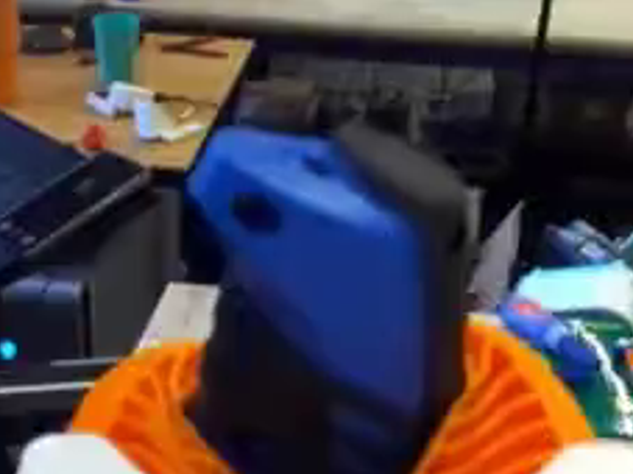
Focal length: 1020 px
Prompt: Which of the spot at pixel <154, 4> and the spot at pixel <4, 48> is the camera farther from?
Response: the spot at pixel <154, 4>

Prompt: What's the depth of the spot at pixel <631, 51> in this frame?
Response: 6.6 ft

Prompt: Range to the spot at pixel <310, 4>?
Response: 7.1 ft

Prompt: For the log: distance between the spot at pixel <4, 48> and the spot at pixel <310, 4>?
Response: 2.6 ft

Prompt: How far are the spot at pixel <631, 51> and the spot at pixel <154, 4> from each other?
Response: 3.1 ft

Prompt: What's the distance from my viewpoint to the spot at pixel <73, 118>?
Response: 5.1 ft

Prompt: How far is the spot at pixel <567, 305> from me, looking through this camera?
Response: 3.1 ft

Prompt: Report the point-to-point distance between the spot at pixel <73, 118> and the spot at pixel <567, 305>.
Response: 2.9 ft

